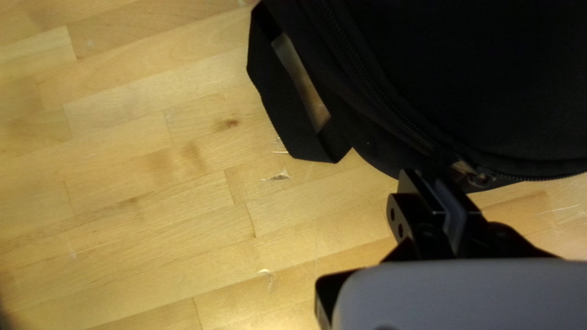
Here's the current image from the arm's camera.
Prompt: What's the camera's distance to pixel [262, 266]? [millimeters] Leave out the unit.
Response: 241

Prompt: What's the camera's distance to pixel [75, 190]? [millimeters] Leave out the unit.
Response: 244

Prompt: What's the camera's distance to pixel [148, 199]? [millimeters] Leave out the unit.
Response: 243

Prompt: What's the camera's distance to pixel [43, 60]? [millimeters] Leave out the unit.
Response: 244

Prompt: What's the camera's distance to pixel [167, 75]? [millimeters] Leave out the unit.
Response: 242

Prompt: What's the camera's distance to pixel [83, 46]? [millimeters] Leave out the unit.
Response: 243

